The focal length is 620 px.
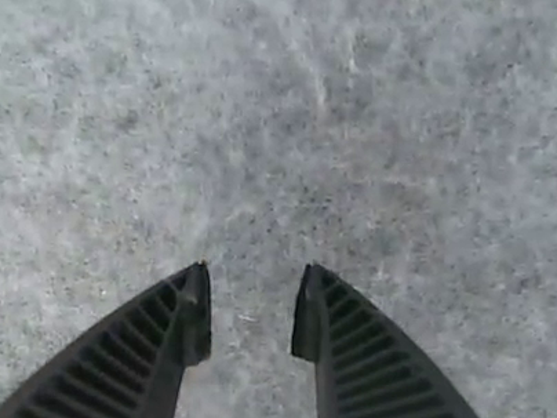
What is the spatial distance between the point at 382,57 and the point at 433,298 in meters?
0.061

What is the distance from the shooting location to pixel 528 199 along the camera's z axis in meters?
0.156

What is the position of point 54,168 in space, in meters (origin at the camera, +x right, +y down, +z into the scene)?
(-0.056, -0.010, 0.153)

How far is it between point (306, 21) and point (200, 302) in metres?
0.074

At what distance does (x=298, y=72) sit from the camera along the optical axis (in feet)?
0.500

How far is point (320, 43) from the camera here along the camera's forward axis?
0.499 feet

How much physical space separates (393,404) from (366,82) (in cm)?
8.4

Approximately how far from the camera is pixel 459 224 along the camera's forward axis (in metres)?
0.156

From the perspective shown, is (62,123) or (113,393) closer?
(113,393)

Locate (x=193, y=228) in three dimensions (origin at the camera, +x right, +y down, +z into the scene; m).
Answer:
(-0.021, 0.005, 0.154)

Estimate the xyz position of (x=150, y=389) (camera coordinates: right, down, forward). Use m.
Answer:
(-0.020, 0.028, 0.097)

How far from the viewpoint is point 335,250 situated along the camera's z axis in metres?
0.155

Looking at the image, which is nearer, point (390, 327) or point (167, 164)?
point (390, 327)

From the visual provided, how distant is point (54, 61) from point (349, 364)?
0.339 feet

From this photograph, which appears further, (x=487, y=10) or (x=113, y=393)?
(x=487, y=10)

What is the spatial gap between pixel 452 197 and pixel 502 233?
1.5 cm

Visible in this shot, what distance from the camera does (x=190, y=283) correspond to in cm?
12.5

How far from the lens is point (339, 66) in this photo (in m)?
0.152

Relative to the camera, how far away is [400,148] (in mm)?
154

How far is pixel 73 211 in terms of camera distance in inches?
6.04

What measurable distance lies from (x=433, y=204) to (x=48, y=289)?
98 mm
